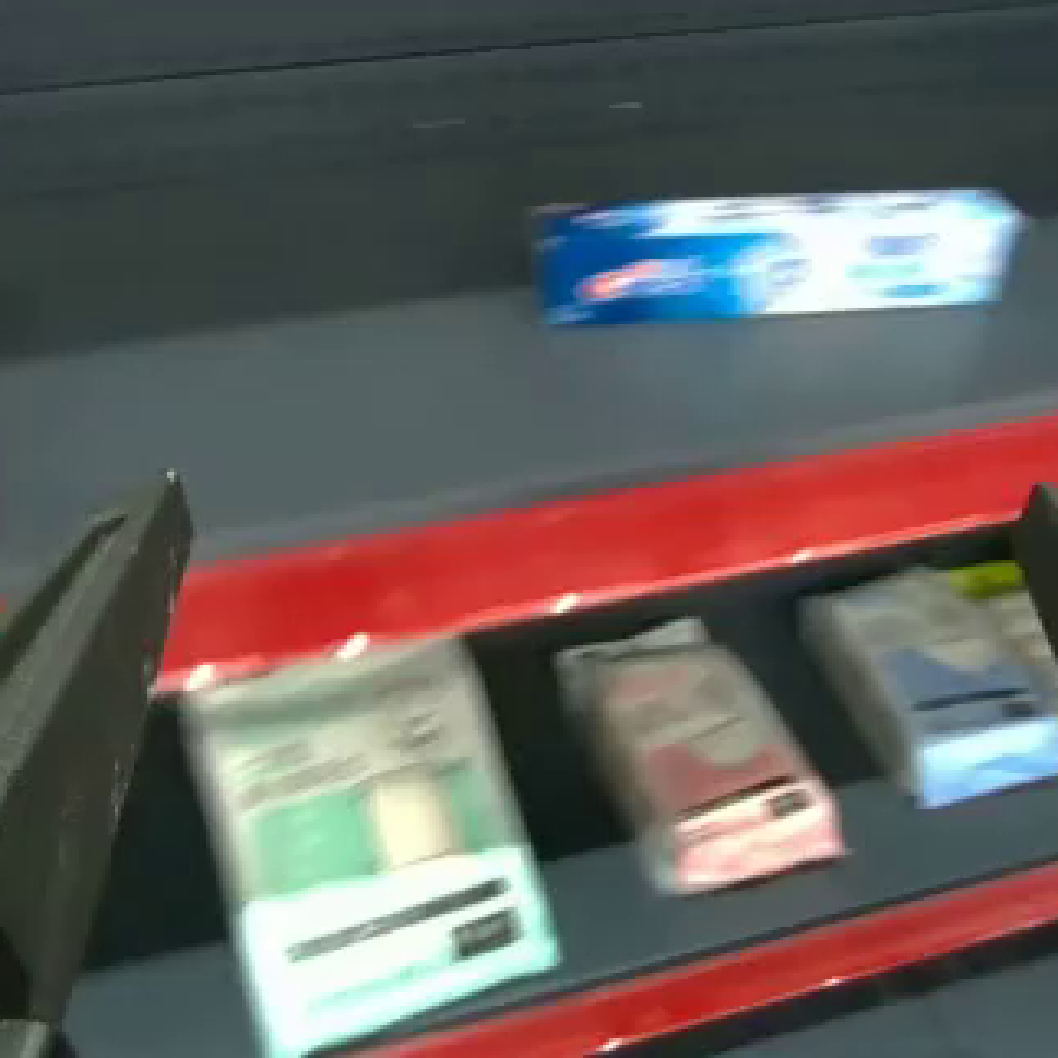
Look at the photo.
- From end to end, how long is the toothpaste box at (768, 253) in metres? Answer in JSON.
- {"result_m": 0.202}
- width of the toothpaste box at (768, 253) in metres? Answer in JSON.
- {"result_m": 0.048}
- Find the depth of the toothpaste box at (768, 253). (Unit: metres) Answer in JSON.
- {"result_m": 0.450}
